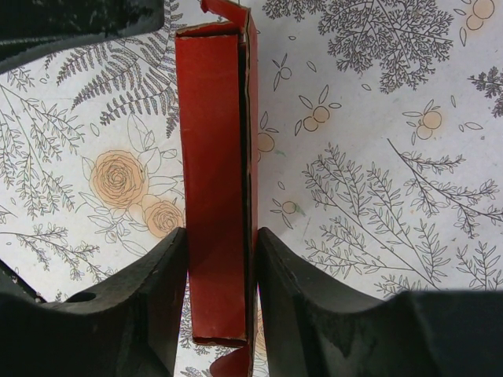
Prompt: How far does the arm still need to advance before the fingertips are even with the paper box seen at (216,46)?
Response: About 35 millimetres

